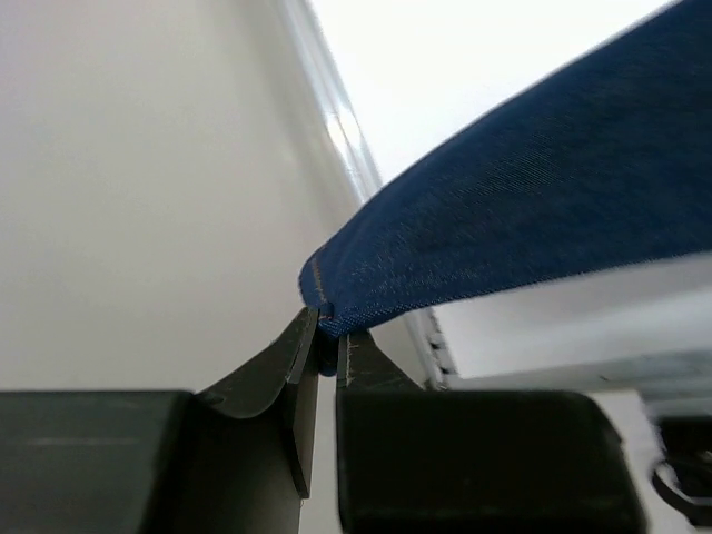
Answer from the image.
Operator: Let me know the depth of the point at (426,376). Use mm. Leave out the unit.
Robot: 520
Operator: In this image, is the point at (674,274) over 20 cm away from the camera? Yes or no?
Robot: yes
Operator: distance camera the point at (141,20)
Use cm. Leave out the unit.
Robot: 35.7
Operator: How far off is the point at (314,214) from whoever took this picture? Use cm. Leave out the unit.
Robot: 45.2
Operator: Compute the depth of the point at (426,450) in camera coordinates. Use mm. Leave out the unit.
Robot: 32
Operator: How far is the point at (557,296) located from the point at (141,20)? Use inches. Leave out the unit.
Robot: 16.5
